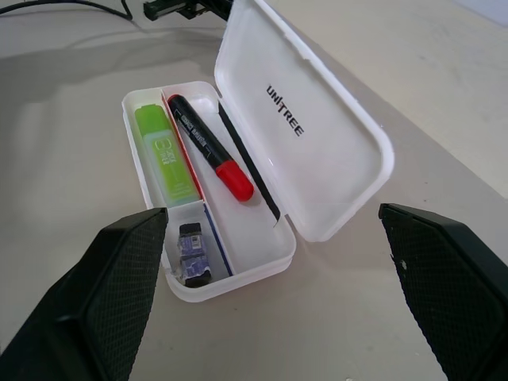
How wide does the green marker located at x=178, y=190 measure? Reply in plain English.
=> Roughly 26 millimeters.
